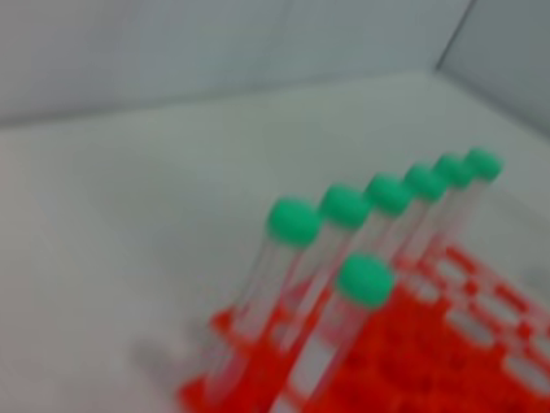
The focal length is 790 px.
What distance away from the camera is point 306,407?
31.1 centimetres

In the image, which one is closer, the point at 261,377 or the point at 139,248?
the point at 261,377

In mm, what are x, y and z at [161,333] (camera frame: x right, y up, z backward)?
(-55, -61, -386)

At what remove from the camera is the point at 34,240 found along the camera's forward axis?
404 mm

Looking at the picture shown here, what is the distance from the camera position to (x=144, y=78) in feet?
1.886

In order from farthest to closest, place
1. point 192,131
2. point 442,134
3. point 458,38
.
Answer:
point 458,38 > point 442,134 > point 192,131

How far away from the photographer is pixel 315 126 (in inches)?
27.00

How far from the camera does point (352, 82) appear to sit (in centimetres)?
82.7

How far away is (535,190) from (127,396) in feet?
1.785

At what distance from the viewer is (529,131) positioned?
0.937 metres

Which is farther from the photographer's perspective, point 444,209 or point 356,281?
point 444,209

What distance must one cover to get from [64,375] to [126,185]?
16.7cm

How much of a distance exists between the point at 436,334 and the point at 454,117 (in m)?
0.500

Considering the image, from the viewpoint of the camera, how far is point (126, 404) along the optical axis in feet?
1.119

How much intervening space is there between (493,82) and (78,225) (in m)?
0.687

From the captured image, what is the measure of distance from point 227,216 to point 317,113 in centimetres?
23.8

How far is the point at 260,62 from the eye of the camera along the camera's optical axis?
26.99 inches

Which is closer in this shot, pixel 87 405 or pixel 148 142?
pixel 87 405

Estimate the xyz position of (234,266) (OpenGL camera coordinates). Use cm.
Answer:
(-2.4, -3.5, -45.7)

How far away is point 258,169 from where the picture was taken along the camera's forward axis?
573 mm

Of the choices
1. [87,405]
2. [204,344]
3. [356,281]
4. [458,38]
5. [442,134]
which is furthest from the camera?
[458,38]

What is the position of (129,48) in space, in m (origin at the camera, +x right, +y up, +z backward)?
(-0.101, 0.109, -0.542)

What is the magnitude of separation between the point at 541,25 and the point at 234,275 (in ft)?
2.100
